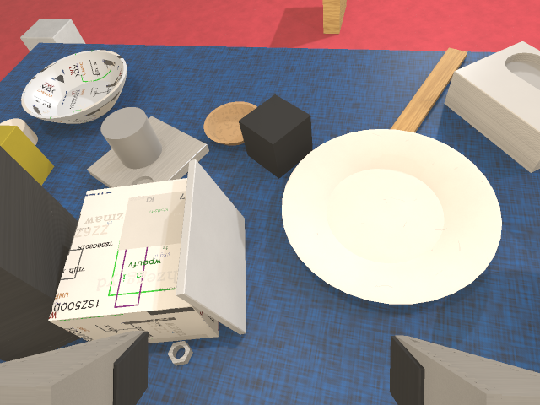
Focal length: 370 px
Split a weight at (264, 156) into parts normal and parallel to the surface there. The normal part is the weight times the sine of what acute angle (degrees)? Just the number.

0

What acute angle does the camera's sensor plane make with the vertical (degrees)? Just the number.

54

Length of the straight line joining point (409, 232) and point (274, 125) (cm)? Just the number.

13.1

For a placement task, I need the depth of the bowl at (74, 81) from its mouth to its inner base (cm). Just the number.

2.5

